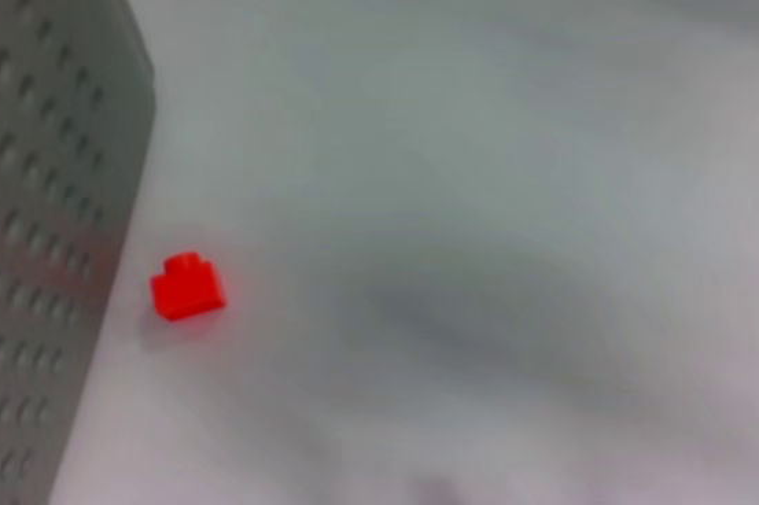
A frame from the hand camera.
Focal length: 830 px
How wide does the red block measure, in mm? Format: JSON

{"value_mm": 17}

